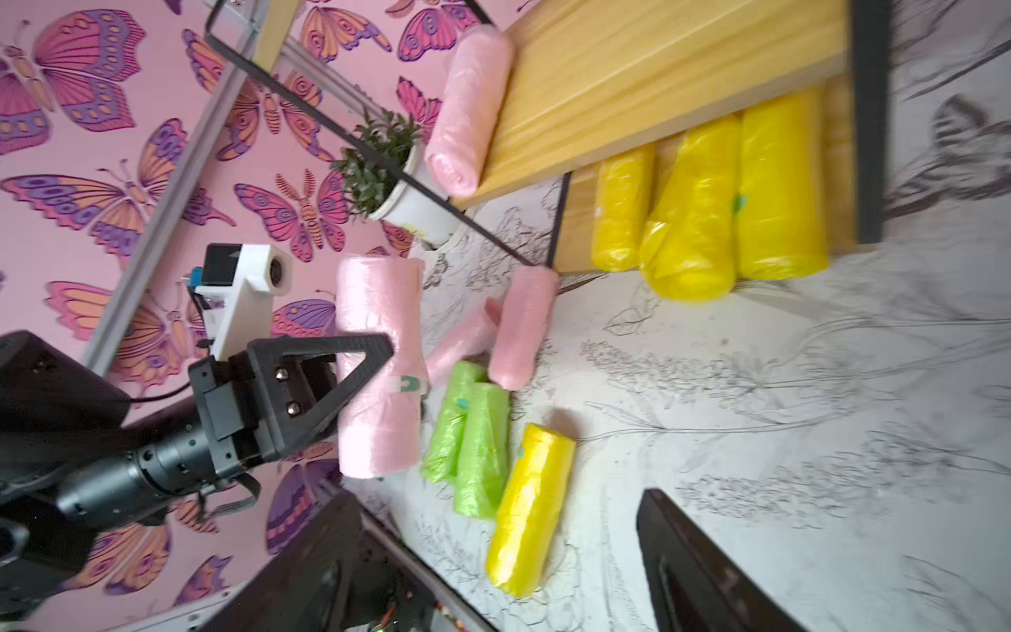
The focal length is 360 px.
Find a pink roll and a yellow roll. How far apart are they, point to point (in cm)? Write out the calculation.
Pink roll: at (482, 60), depth ≈ 30.6 cm
Yellow roll: at (535, 490), depth ≈ 33.2 cm
Gap across the image ≈ 36.1 cm
Depth gap = 33.2 − 30.6 = 2.6 cm
Total distance = √(gap across the image² + depth gap²) = √(36.1² + 2.6²) = 36.2 cm
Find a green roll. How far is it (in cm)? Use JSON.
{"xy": [444, 448], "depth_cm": 43.5}
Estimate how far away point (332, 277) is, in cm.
75.1
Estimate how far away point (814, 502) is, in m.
0.232
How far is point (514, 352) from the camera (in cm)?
41.4
